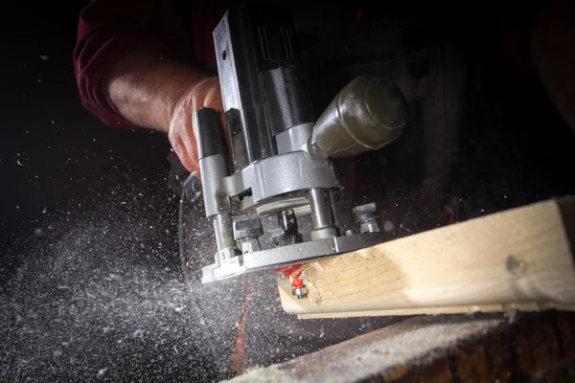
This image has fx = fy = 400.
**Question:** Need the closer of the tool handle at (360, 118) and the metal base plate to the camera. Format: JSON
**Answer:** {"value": "tool handle"}

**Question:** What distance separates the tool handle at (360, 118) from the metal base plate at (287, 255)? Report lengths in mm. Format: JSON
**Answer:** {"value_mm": 146}

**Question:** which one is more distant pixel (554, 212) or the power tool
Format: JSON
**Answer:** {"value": "power tool"}

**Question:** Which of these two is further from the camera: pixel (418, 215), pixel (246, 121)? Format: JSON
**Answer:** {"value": "pixel (418, 215)"}

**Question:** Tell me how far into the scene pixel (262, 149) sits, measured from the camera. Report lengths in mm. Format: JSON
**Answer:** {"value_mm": 406}

